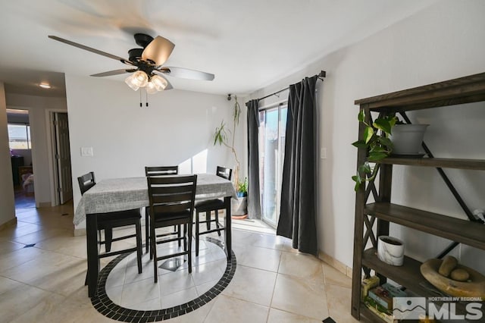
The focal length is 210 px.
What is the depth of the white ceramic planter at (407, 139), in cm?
134.8
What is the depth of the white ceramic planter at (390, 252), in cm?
144.3
